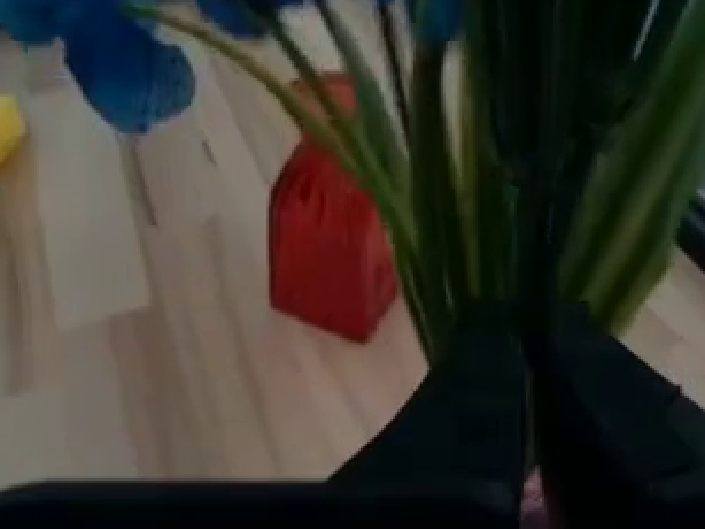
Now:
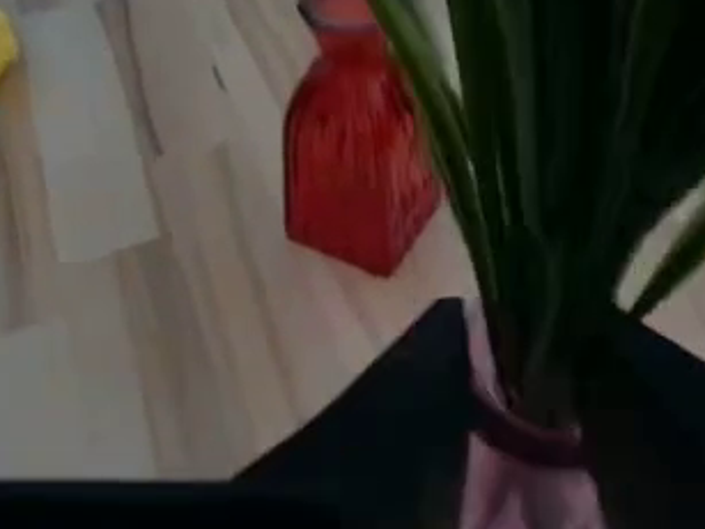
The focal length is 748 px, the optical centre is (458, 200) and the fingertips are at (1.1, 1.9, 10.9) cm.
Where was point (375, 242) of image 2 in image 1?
[352, 309]
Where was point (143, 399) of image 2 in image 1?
[133, 458]
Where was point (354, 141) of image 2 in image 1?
[333, 214]
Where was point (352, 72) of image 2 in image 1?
[332, 153]
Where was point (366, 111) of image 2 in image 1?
[344, 186]
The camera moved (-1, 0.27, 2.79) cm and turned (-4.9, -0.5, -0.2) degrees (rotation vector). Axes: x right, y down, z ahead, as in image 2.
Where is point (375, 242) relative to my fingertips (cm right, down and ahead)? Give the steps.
Match in image 1: (352, 309)
Lens distortion: small
Corrected for the turn = (352, 309) rotated by (4.9, 0.5, 0.2) degrees = (359, 244)
Disparity in x = 359 - 375 = -16 px
Pixels from centre = 359 - 458 = -99 px
Depth = (focal length * move right - pixels from centre * move ahead) / disparity = (748 * (-1) - (-99) * 2.79) / (-16) = (-748 - (-276.21)) / (-16) = -471.79 / (-16) = 29.5 cm
Right of the camera = (x - centre x) * depth / focal length = (375 - 458) * 29.5 / 748 = -3.3 cm
Down from the camera = (y - centre y) * depth / focal length = (242 - 200) * 29.5 / 748 = 1.7 cm
Offset = (right, down, depth) - fingertips = (-3.3, 1.7, 29.5) - (1.1, 1.9, 10.9) = (-4.4, -0.2, 18.6) cm
Would closing now pinch that exact spot? no
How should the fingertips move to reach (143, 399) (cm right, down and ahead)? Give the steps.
Match in image 1: (133, 458)
Lens distortion: small, but there's too little parallax to triangulate reliably
Estimated depth: about 26.5 cm
Right of the camera = (x - centre x) * depth / focal length = (143 - 458) * 26.5 / 748 = -11.2 cm
Down from the camera = (y - centre y) * depth / focal length = (399 - 200) * 26.5 / 748 = 7.1 cm
Offset = (right, down, depth) - fingertips = (-11.2, 7.1, 26.5) - (1.1, 1.9, 10.9) = (-12.3, 5.2, 15.6) cm
Would closing now pinch that exact spot? no
